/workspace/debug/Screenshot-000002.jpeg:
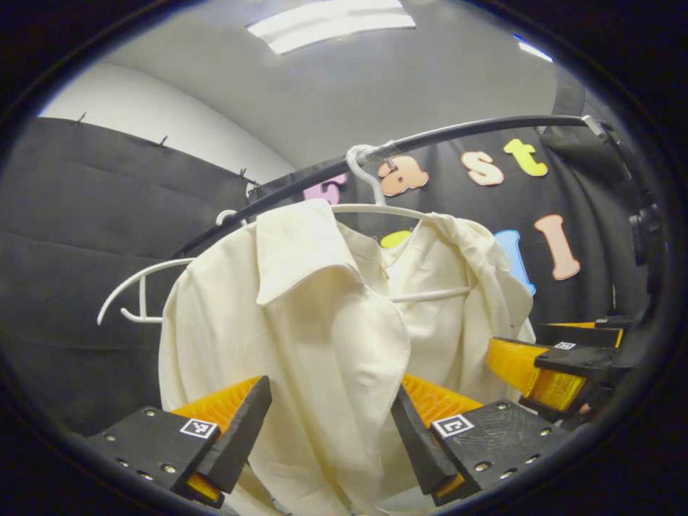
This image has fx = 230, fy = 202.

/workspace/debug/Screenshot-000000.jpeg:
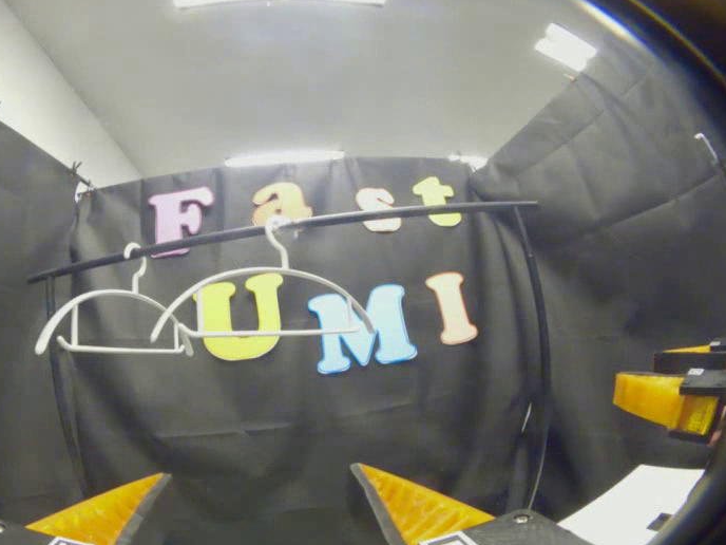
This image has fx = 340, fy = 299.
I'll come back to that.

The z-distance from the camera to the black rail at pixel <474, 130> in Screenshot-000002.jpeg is 19.3 centimeters.
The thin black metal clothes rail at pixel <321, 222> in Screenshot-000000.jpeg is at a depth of 55.0 centimeters.
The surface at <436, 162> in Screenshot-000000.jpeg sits 144.2 centimeters from the camera.
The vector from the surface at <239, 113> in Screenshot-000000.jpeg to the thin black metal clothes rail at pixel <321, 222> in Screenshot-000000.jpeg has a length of 239.9 centimeters.
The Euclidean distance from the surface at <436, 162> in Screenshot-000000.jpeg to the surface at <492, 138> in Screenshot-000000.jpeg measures 204.1 centimeters.
